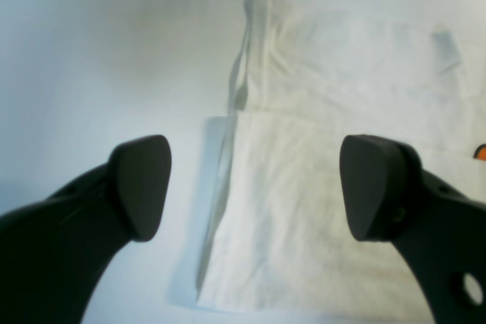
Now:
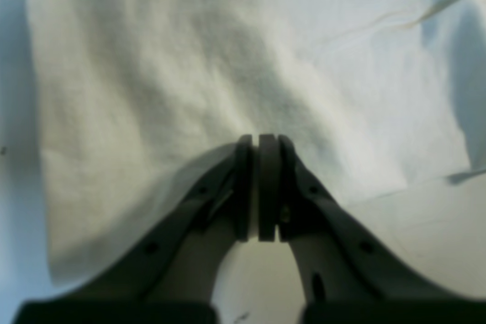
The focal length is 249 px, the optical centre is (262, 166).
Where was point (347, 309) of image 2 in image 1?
on the gripper
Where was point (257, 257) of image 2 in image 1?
out of view
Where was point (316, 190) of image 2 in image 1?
on the gripper
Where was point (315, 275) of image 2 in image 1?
on the gripper
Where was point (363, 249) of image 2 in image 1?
on the gripper
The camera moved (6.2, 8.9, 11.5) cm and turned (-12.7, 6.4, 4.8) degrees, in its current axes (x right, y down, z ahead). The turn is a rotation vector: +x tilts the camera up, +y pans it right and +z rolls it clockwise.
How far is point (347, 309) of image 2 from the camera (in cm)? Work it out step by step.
Same point in image 1: it moves with the camera, so can't triangulate
Depth ~ 4.0 cm
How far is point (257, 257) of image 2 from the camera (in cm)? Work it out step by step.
Same point in image 1: out of view, so can't triangulate
Depth ~ 12.2 cm
